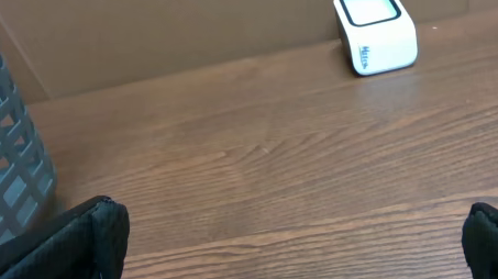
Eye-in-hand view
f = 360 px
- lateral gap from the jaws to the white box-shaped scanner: right 11 cm
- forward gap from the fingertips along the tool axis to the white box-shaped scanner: 39 cm
